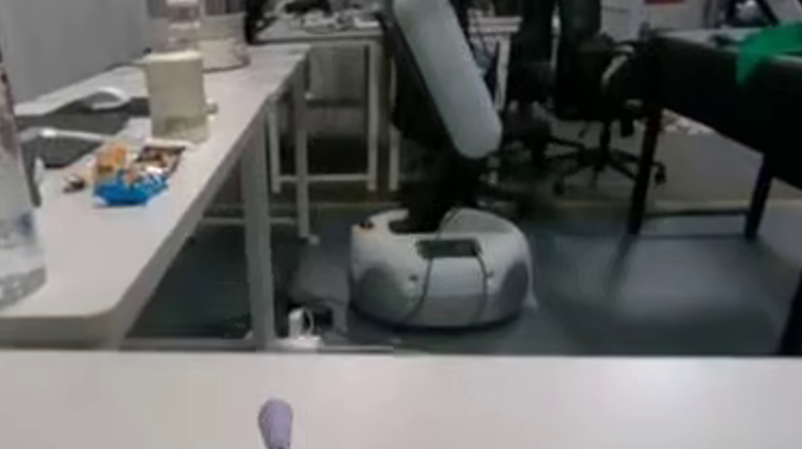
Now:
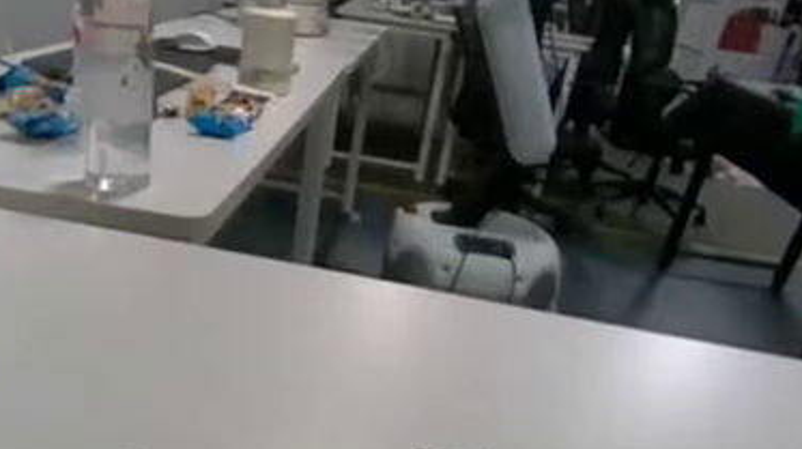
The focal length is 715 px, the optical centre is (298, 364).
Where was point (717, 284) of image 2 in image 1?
[690, 239]
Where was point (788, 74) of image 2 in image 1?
[716, 16]
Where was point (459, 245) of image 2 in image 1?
[422, 252]
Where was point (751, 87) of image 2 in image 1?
[686, 37]
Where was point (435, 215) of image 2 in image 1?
[393, 226]
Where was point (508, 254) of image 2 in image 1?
[474, 252]
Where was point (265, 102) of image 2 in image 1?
[181, 152]
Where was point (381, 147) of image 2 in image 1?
[327, 163]
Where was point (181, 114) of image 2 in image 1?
[88, 185]
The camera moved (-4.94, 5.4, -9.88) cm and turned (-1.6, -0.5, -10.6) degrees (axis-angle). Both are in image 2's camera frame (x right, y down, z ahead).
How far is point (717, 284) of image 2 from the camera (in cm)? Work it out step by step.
In image 1: (690, 239)
Lens distortion: small
Corrected for the turn = (690, 239) rotated by (1.6, 0.5, 10.6) degrees = (718, 293)
Shift in y = 293 - 284 = 9 px, too small to triangulate
Estimated depth ~ 292.5 cm
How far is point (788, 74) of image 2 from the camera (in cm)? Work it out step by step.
In image 1: (716, 16)
Lens distortion: small
Corrected for the turn = (716, 16) rotated by (1.6, 0.5, 10.6) degrees = (790, 75)
Shift in x = 790 - 788 = 2 px, too small to triangulate
Estimated depth ~ 487.1 cm
